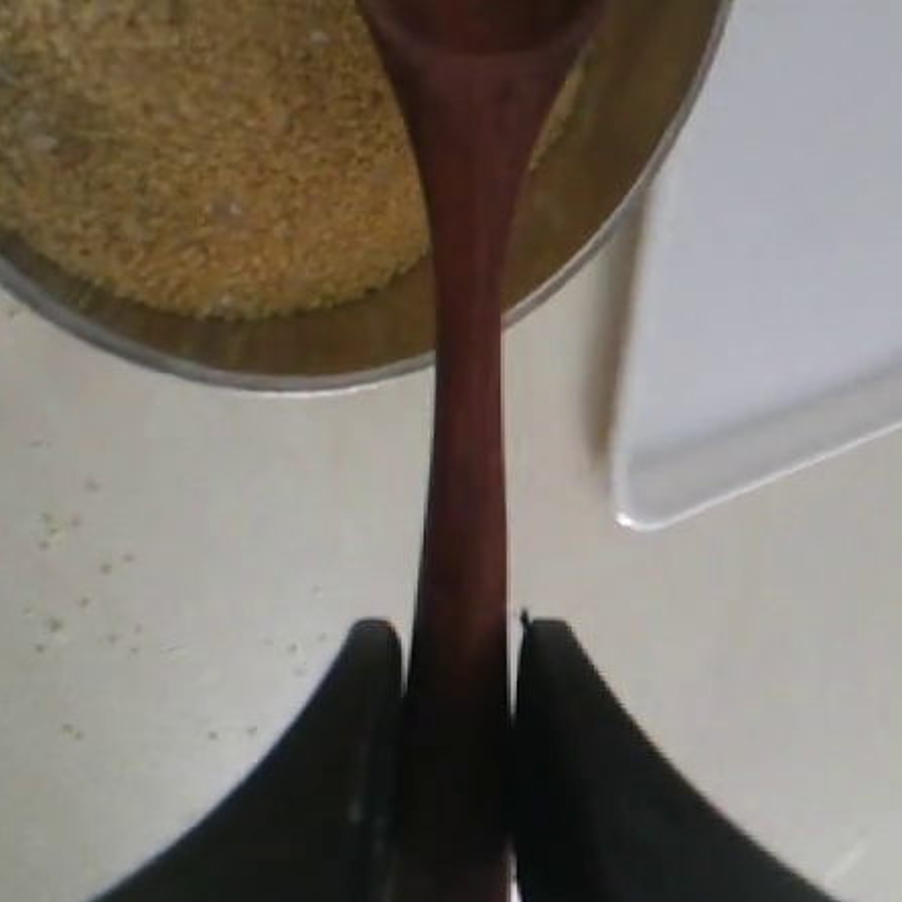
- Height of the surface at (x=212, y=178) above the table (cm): 5
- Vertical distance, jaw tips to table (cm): 12
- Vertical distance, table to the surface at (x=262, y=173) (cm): 5
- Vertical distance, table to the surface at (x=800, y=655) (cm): 0
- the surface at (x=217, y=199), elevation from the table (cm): 5
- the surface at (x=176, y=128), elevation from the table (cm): 5
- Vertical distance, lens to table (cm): 19
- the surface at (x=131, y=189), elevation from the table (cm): 5
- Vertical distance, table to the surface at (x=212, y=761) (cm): 0
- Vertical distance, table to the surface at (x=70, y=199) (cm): 5
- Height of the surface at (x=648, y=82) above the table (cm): 6
